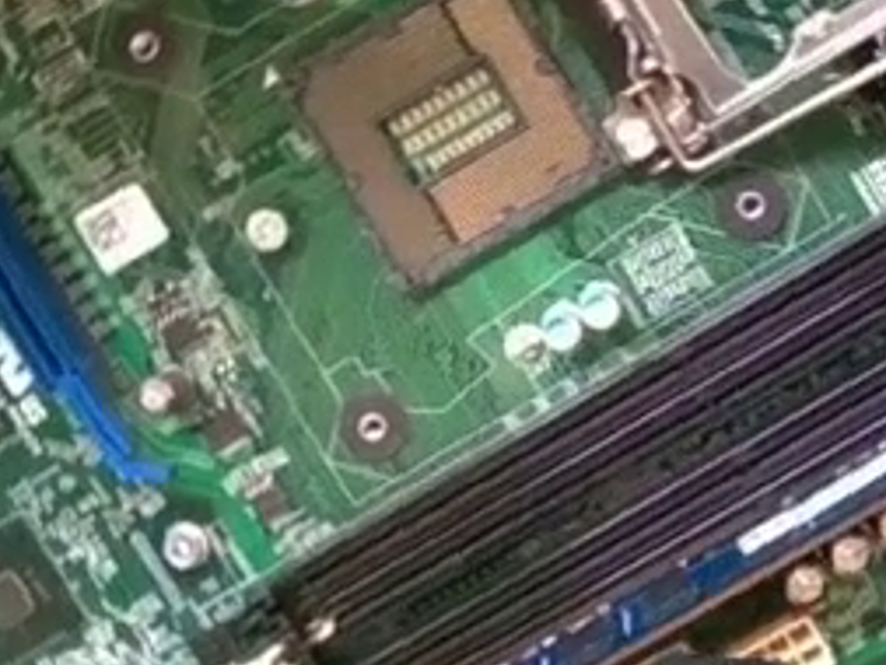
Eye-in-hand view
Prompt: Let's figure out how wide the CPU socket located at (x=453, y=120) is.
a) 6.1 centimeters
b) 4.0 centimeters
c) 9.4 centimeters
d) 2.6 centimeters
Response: b

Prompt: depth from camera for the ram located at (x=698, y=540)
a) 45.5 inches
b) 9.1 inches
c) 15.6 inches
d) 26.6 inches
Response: b

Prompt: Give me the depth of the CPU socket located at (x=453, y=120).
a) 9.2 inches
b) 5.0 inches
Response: a

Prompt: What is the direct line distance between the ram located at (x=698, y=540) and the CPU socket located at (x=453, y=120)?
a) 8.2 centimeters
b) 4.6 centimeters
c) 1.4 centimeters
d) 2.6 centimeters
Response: a

